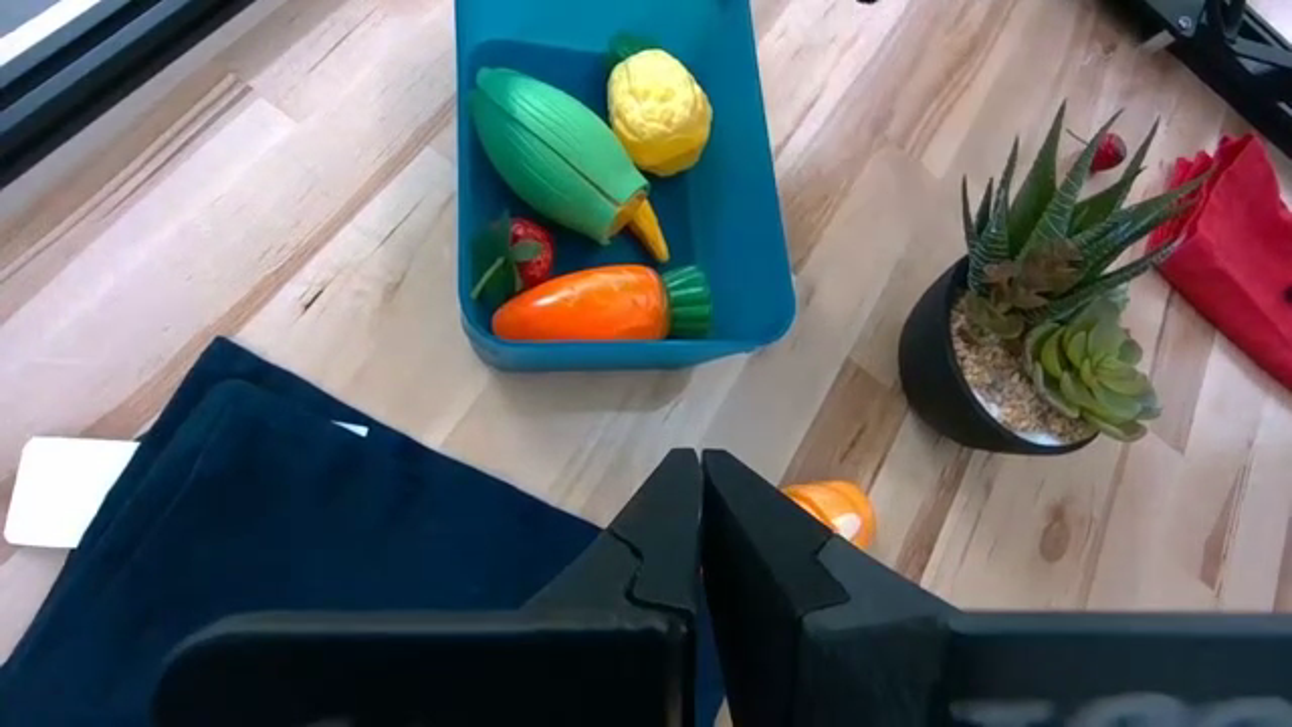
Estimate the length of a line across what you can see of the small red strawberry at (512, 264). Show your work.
Real size ~ 3.0 cm
Edges: (511, 294), (514, 219)
Size in pixels = sqrt((514 - 511)**2 + (294 - 219)**2) = 75 px
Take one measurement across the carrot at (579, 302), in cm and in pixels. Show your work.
Real size ~ 8.4 cm
Edges: (505, 302), (709, 302)
Size in pixels = 709 - 505 = 204 px
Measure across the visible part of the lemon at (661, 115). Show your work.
Real size ~ 5.4 cm
Edges: (626, 61), (693, 164)
Size in pixels = sqrt((693 - 626)**2 + (164 - 61)**2) = 123 px
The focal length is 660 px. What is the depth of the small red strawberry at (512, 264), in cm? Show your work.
Distance from the camera = focal length * real size / size in pixels = 660 * 3.0 / 75 = 26.4 cm
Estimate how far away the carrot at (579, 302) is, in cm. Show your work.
Distance from the camera = focal length * real size / size in pixels = 660 * 8.4 / 204 = 27.2 cm
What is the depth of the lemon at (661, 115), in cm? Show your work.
Distance from the camera = focal length * real size / size in pixels = 660 * 5.4 / 123 = 29.0 cm
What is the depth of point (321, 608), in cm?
22.7
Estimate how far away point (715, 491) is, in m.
0.088
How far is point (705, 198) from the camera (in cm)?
31.1
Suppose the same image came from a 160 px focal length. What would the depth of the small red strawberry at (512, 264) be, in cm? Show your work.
Distance from the camera = focal length * real size / size in pixels = 160 * 3.0 / 75 = 6.4 cm
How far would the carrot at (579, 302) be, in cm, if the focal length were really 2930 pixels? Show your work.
Distance from the camera = focal length * real size / size in pixels = 2930 * 8.4 / 204 = 120.6 cm
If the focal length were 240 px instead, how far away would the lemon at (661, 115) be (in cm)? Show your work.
Distance from the camera = focal length * real size / size in pixels = 240 * 5.4 / 123 = 10.5 cm
